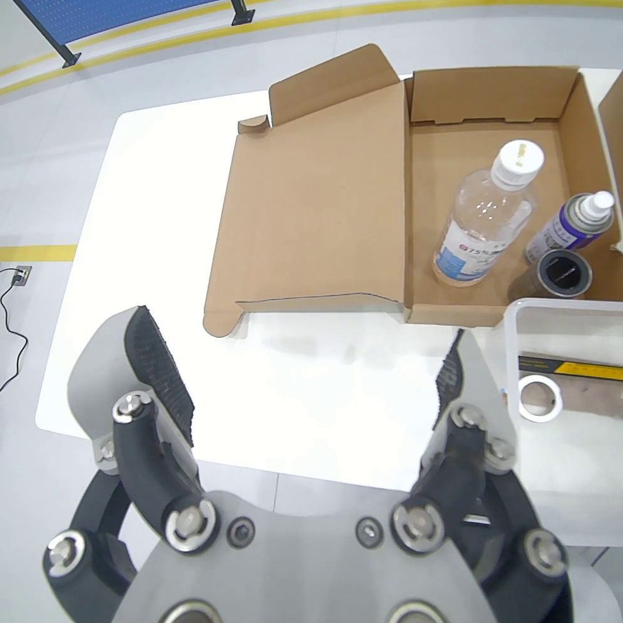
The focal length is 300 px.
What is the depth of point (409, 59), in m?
1.44
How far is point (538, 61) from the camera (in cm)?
129.7
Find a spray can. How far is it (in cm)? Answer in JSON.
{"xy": [584, 216], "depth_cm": 26.5}
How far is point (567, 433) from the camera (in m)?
0.31
